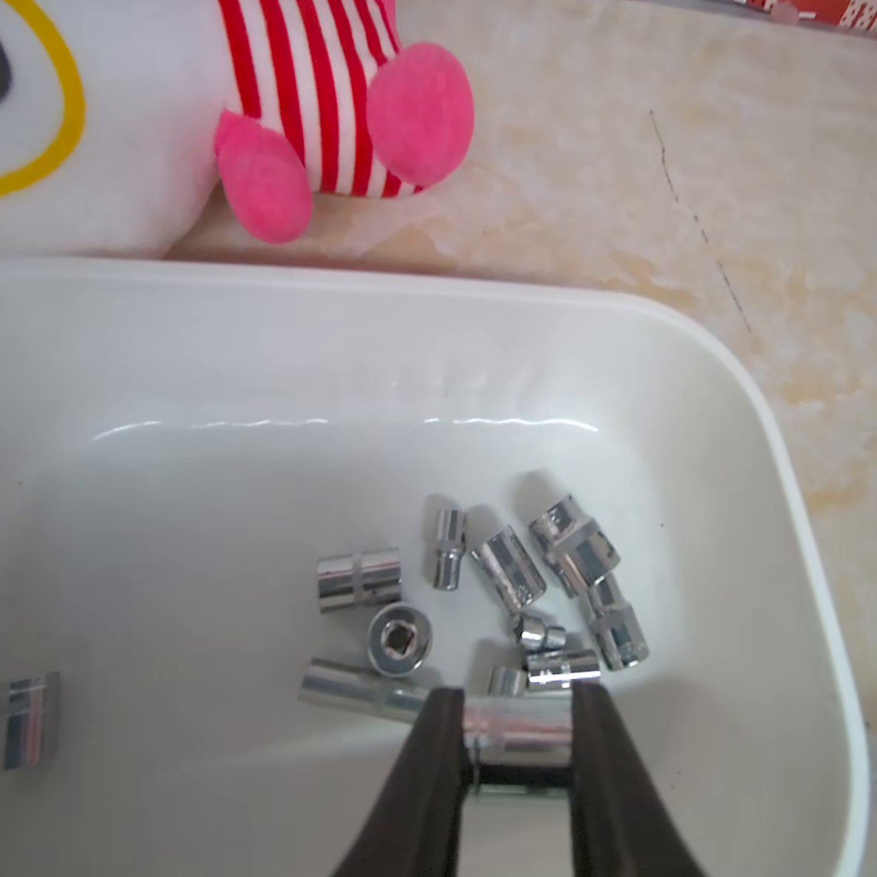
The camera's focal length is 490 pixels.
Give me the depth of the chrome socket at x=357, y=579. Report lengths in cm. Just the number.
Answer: 16.2
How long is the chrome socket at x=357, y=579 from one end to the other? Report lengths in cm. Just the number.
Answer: 2.7
